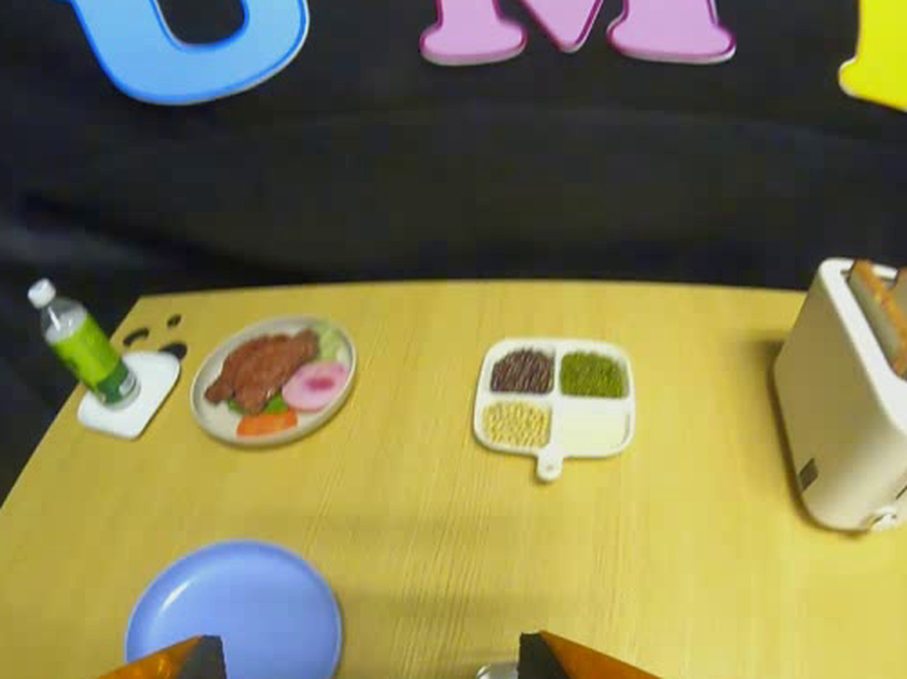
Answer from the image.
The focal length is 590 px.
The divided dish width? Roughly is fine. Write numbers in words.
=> Sixteen centimetres
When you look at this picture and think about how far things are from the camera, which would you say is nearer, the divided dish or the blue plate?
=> The blue plate
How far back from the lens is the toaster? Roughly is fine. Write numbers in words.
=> Thirty-one centimetres
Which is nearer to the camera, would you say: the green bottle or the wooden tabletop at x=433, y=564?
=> The wooden tabletop
